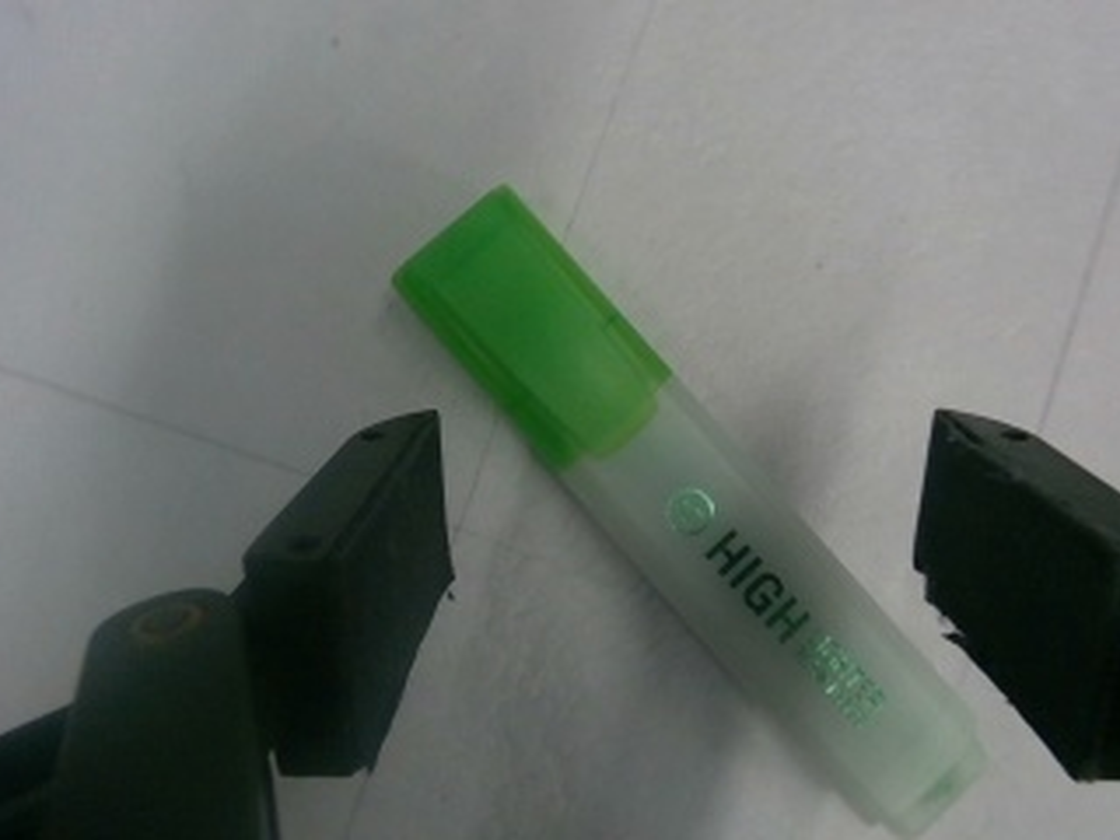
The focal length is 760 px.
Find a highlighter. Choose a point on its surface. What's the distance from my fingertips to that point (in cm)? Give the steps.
Where the fingertips would meet: at (674, 463), depth: about 11.2 cm
Highlighter: at (698, 540), depth: about 11.6 cm
Forward = object depth - fingertip depth = 11.6 - 11.2 = 0.4 cm
Right of the fingertips: about 0.4 cm
Down from the fingertips: about 1.2 cm
Total distance = sqrt(forward^2 + right^2 + down^2) = sqrt(0.4^2 + 0.4^2 + 1.2^2) = 1.3 cm
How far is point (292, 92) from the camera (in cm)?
12.4
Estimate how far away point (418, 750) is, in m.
0.125
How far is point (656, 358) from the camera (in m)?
0.117
